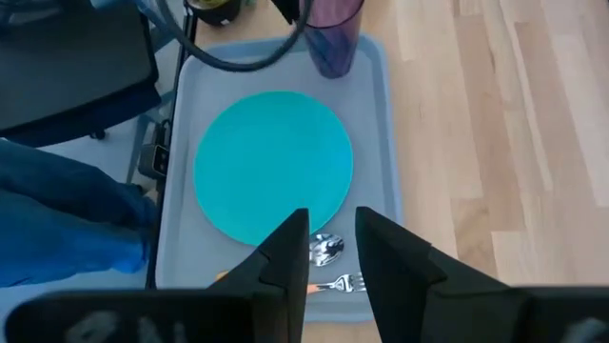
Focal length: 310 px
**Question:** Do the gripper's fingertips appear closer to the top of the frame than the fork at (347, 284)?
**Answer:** Yes.

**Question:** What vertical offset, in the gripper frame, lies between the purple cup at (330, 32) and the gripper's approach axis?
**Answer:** Target offset 8.3 centimetres up.

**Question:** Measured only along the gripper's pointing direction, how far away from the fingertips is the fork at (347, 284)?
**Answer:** The fork at (347, 284) is 25.3 centimetres ahead.

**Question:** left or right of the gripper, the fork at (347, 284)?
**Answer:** That's right.

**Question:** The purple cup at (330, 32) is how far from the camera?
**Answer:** I'd say 37.7 centimetres.

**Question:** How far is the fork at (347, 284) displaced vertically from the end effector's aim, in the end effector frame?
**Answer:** A correction of 24.6 centimetres down.

